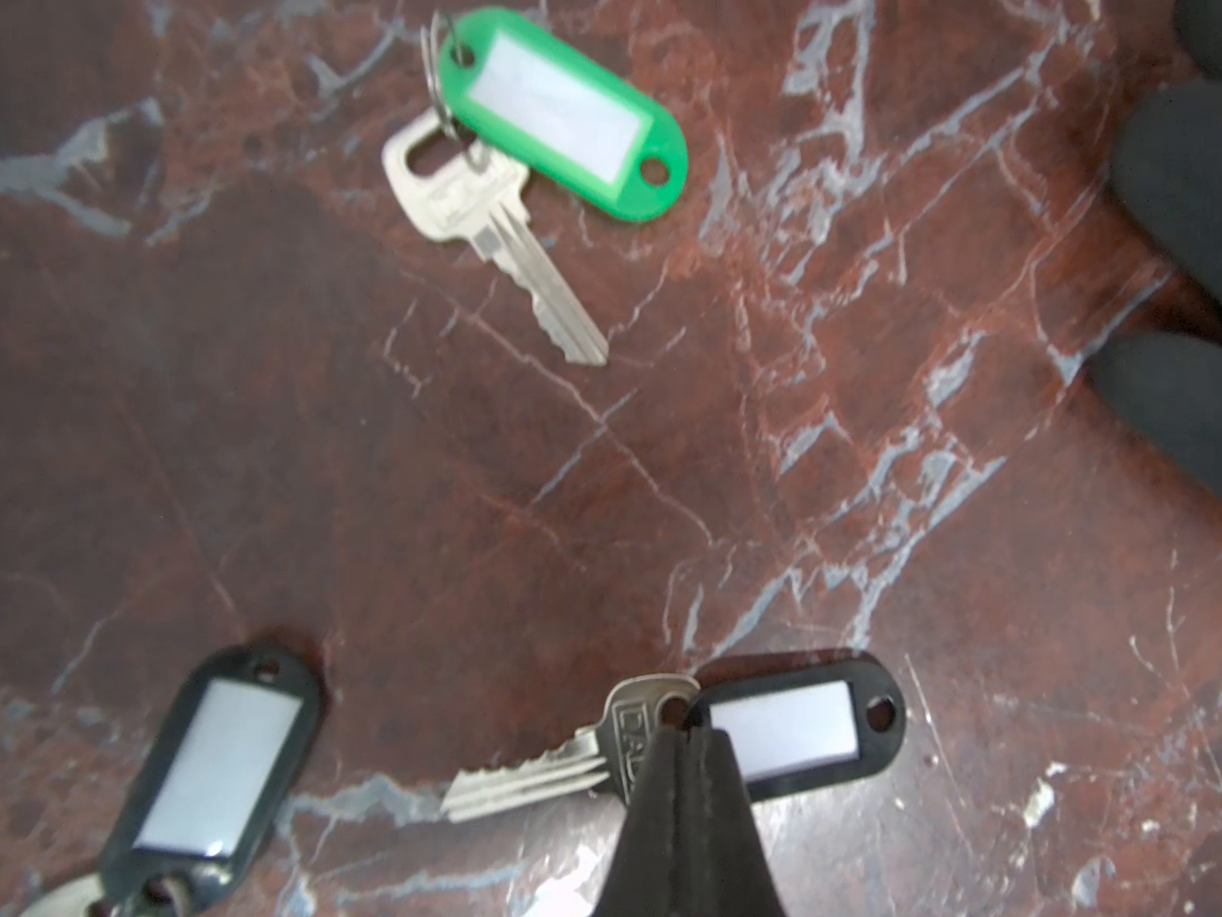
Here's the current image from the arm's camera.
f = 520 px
The green-tagged key at (562, 112) is roughly 2.2 cm across.
The green-tagged key at (562, 112) and the black-tagged key at (801, 729) are 12.3 cm apart.
